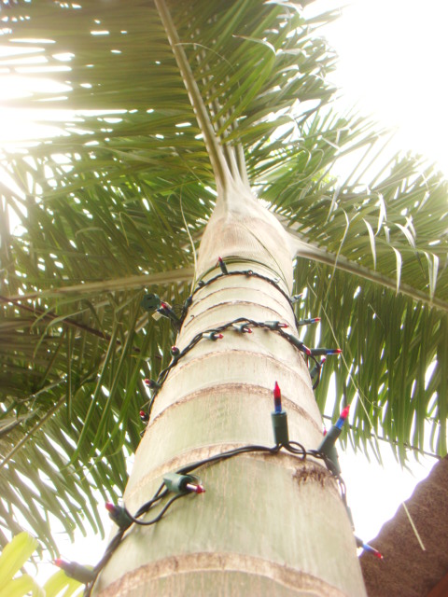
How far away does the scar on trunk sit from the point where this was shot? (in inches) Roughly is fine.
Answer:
24
